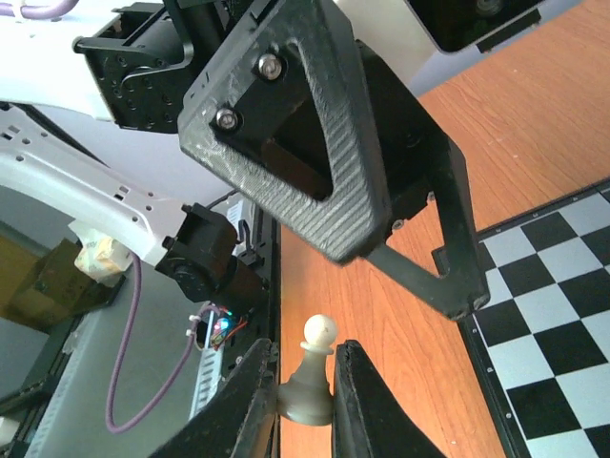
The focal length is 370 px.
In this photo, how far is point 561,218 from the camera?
0.999 feet

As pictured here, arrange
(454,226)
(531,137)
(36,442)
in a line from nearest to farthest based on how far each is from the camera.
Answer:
(454,226) < (531,137) < (36,442)

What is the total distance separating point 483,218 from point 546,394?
177mm

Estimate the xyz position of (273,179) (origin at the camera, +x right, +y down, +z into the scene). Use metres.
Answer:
(-0.009, -0.014, 0.112)

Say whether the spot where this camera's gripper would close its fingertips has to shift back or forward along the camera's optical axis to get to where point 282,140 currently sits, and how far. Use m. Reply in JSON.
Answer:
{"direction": "forward", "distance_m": 0.035}

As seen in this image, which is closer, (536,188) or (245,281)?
(536,188)

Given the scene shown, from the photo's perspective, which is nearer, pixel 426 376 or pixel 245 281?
pixel 426 376

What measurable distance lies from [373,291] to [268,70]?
0.310 m

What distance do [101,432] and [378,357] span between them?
0.424m

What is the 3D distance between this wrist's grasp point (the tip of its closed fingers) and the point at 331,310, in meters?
0.319

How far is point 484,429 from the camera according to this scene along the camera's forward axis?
0.850 ft

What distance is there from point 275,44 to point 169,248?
0.306 m

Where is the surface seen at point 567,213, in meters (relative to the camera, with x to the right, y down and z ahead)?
(0.217, -0.012, 0.304)

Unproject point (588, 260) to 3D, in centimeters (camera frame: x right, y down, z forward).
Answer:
(21.0, 2.4, 27.3)

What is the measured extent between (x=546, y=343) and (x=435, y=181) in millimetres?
187

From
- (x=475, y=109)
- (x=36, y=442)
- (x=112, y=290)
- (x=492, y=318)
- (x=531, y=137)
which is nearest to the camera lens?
(x=492, y=318)

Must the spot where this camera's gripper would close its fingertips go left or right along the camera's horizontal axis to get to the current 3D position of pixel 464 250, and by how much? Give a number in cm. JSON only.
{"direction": "right", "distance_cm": 5.2}

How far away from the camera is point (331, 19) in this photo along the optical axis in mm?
103

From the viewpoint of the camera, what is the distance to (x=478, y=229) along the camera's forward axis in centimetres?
36.2

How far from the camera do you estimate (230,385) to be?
66mm

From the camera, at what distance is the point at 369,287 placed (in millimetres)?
398

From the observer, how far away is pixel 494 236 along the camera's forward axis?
330mm

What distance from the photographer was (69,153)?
0.359 meters

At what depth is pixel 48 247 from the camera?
337.1 cm

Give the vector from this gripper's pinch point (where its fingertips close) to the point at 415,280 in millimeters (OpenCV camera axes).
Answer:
(38, -14, 36)

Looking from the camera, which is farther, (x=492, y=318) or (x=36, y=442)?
(x=36, y=442)

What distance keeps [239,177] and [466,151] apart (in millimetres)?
391
